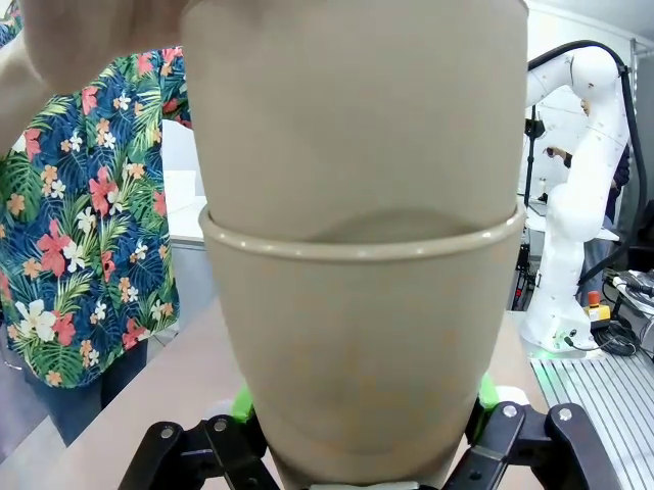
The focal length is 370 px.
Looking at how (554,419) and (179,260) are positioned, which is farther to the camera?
(179,260)

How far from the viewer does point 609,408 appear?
57.3 cm

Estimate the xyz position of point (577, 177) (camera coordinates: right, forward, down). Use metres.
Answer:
(0.551, 0.684, -0.167)

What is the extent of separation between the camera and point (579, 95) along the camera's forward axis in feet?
2.12

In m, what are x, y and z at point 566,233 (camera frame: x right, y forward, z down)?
(0.538, 0.723, -0.043)

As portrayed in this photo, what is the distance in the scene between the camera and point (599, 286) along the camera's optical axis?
3.211 feet

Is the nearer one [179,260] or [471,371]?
[471,371]

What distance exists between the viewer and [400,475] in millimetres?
84

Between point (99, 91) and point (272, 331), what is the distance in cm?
55.0

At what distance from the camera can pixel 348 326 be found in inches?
2.50

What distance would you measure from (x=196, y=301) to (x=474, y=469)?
2.46 m

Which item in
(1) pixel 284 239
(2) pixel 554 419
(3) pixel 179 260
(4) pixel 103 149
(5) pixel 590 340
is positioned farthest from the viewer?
(3) pixel 179 260

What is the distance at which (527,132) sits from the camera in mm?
1875

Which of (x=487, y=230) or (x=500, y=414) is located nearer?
(x=487, y=230)

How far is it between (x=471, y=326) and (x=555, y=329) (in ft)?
3.03

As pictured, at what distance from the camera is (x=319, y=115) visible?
0.05 m

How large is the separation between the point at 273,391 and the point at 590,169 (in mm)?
854

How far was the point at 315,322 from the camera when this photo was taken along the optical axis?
0.06 m

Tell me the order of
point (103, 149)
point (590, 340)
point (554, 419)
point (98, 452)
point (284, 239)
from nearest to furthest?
point (284, 239), point (554, 419), point (98, 452), point (103, 149), point (590, 340)

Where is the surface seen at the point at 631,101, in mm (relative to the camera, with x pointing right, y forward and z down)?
(680, 583, -340)

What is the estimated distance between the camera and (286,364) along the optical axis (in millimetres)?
71

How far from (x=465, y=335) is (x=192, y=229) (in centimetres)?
127.7

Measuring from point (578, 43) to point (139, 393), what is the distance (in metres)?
1.07
